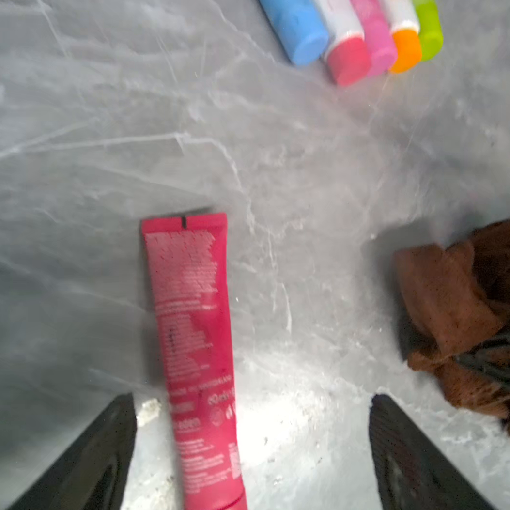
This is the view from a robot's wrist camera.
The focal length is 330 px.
Q: In this photo, which edge of the pink toothpaste tube near (365, 6) faces toward the red toothpaste tube near (184, 242): left or right?
A: left
Q: Which half of the photo would a careless crop have to discard to lose the part of the brown cloth near (472, 284), left or right?
A: right
Q: Between the claim that the red toothpaste tube near (184, 242) is further left than the pink toothpaste tube near (365, 6) and the claim that the pink toothpaste tube near (365, 6) is further left than the red toothpaste tube near (184, 242), which is correct, the second claim or the first claim?
A: the first claim
Q: Suppose the photo is turned upside down. Does the red toothpaste tube near (184, 242) end up nearer the bottom than the pink toothpaste tube near (365, 6)?
A: no
Q: For a time-of-flight sensor at the lens, would the red toothpaste tube near (184, 242) or the pink toothpaste tube near (365, 6) return its echo earlier? Answer the pink toothpaste tube near (365, 6) or the red toothpaste tube near (184, 242).
A: the red toothpaste tube
Q: Could the gripper sweep through the whole right half of the photo and hit the part of the brown cloth near (472, 284)?
A: yes
